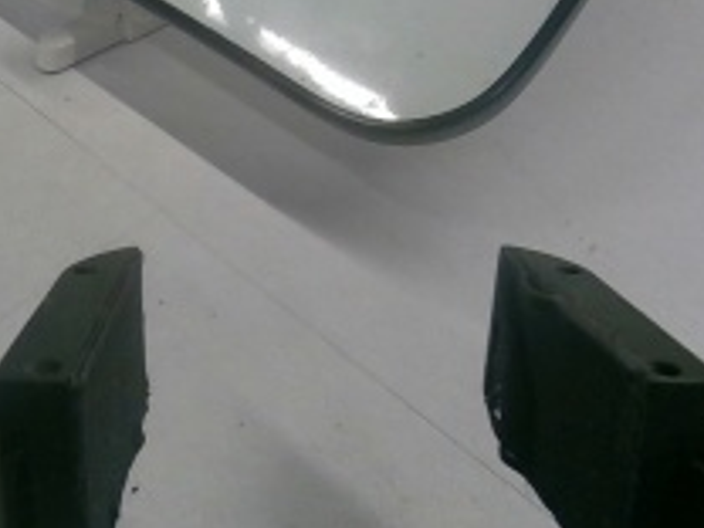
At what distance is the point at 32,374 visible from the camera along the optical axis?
0.066m

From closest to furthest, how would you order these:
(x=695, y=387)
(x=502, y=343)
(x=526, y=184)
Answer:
(x=695, y=387) → (x=502, y=343) → (x=526, y=184)

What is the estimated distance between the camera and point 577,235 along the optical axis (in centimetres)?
19.8

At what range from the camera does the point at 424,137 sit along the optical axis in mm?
161

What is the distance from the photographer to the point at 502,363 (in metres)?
0.100

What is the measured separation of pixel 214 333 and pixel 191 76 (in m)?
0.089

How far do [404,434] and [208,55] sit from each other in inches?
5.05

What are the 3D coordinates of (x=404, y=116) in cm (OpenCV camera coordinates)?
(1.1, -3.1, 16.0)

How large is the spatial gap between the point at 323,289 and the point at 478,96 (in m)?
0.054

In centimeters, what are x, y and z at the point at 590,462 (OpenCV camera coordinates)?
(2.5, 2.1, 8.2)

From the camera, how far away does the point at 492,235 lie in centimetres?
19.2

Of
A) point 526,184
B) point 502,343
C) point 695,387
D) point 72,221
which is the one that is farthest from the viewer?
point 526,184

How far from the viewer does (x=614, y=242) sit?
199 mm

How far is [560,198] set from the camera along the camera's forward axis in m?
0.206

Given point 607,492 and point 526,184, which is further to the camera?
point 526,184

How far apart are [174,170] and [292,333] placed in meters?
0.056

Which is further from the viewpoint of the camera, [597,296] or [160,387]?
[160,387]

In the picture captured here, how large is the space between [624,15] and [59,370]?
0.849ft

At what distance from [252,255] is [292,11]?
0.057 meters

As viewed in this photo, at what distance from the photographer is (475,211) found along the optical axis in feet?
0.642

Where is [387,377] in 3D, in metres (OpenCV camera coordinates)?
(0.007, 0.024, 0.159)

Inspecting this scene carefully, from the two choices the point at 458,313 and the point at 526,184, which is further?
the point at 526,184

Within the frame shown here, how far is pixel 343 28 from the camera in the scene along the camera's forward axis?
165mm
